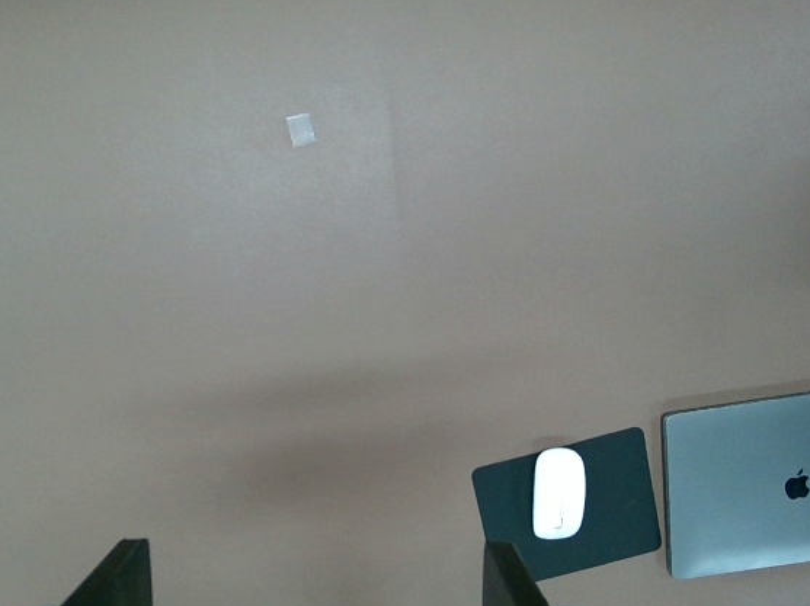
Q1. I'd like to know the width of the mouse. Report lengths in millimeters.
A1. 60

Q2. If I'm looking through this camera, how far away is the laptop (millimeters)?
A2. 663

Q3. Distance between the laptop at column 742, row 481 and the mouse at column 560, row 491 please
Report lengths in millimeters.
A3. 223

